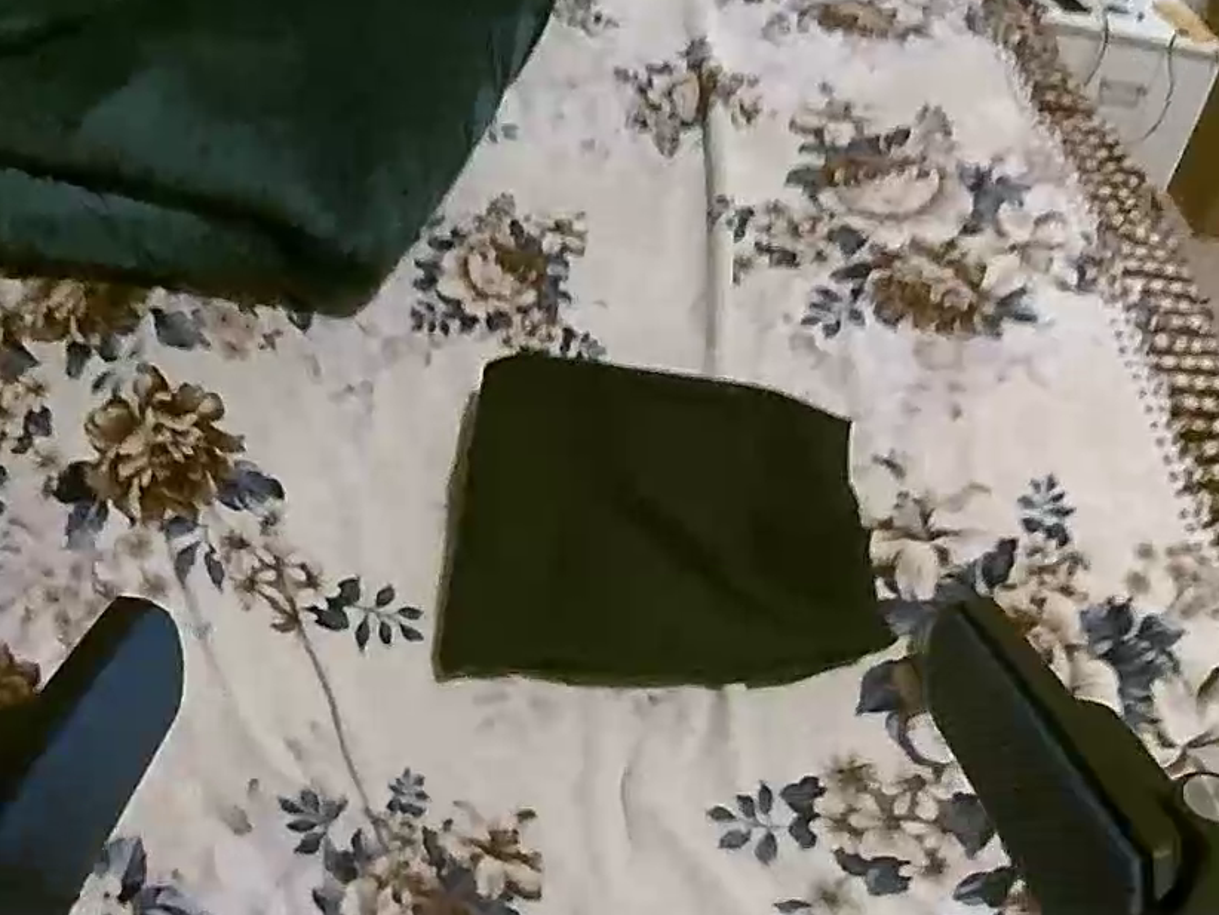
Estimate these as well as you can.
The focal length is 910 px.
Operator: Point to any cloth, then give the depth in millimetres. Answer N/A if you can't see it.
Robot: <656, 534>, 674mm
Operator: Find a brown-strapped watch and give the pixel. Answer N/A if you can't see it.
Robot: N/A
